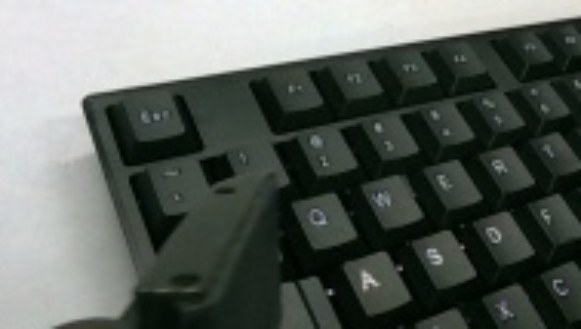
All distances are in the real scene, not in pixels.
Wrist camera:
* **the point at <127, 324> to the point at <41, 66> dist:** 151 millimeters
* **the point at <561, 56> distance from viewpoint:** 217 millimeters
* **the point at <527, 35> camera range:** 217 millimeters
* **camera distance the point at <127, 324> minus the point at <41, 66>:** -134 millimeters
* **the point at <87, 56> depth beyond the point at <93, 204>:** 32 millimeters
